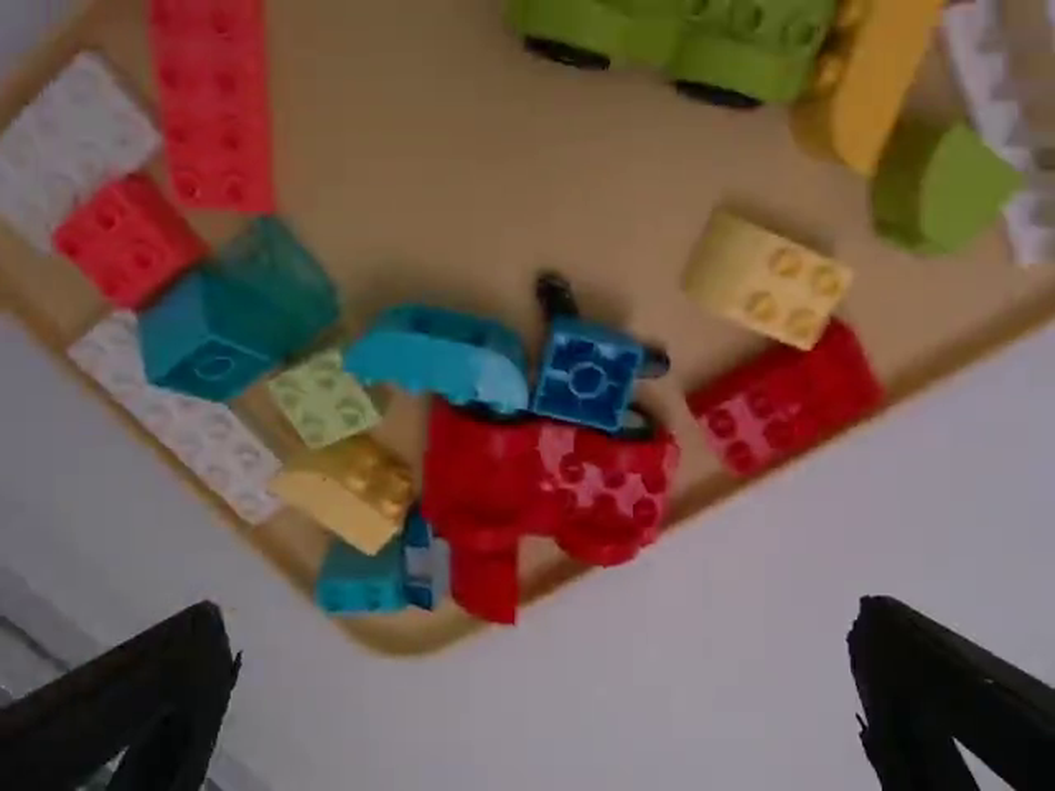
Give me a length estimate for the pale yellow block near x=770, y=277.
5.3 centimetres
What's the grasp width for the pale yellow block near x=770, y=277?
3.3 centimetres
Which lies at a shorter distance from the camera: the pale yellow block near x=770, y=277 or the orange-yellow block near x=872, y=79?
the orange-yellow block
